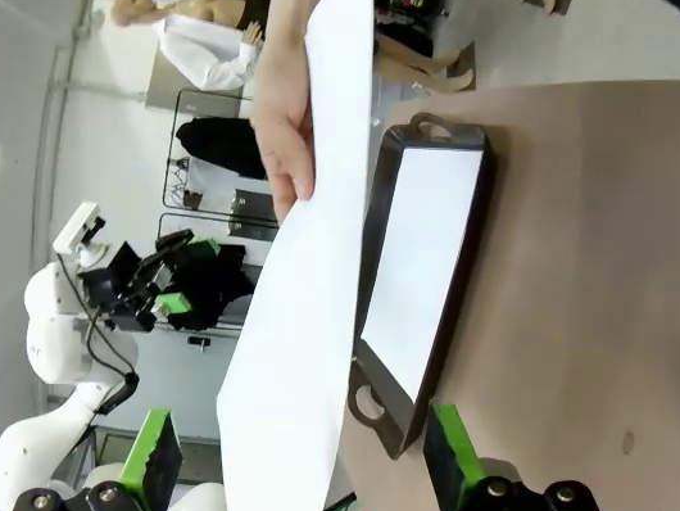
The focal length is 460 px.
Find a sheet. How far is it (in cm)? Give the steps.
Location: (436, 182)
Opposite edges: (391, 372), (444, 148)
Size in pixels = sqrt((444 - 391)^2 + (372 - 148)^2) = 230 px
Actual size: about 29.8 cm
Depth = focal length * actual size / size in pixels = 460 * 29.8 / 230 = 59.6 cm
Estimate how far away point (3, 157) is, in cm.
287.2
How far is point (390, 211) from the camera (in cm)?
67.6
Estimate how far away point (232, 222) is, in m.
4.352
